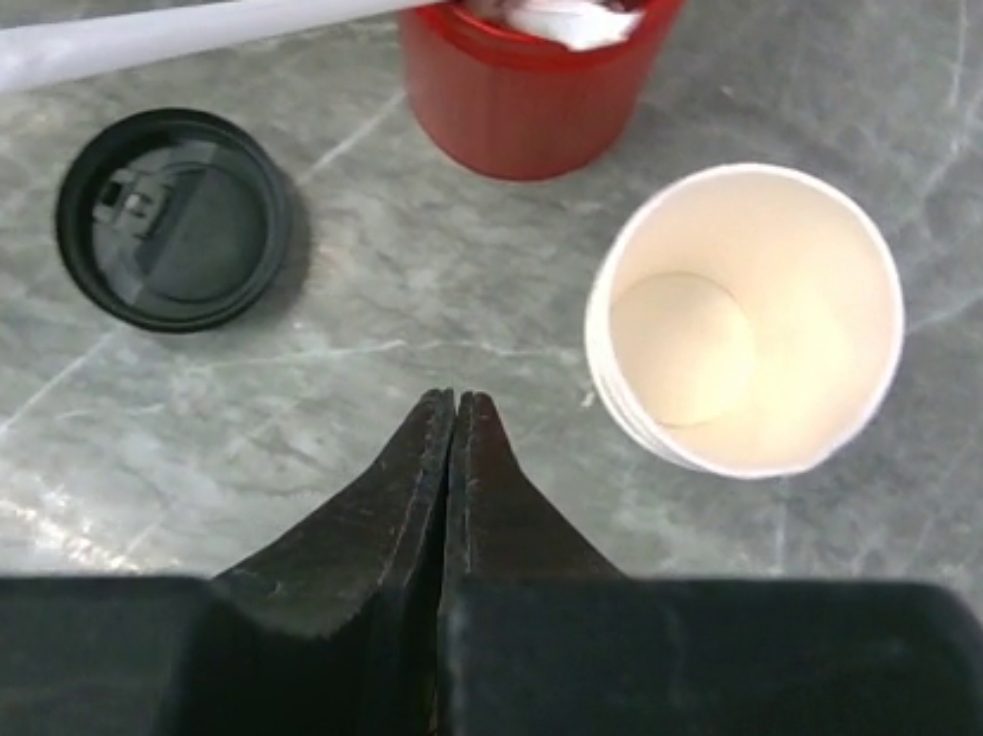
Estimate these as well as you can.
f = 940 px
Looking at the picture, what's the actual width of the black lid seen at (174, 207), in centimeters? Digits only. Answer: 9.4
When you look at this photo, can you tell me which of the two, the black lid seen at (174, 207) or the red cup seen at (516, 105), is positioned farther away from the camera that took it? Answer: black lid
